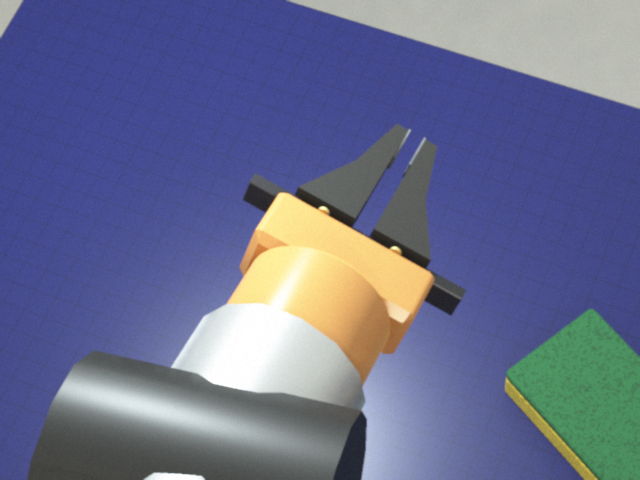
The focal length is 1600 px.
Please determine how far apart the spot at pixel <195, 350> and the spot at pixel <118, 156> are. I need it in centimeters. around 40.7 cm
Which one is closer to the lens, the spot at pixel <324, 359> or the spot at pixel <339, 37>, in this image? the spot at pixel <324, 359>
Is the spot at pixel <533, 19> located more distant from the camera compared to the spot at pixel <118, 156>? yes
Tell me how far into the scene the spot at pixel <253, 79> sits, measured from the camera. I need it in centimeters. around 100.8 cm
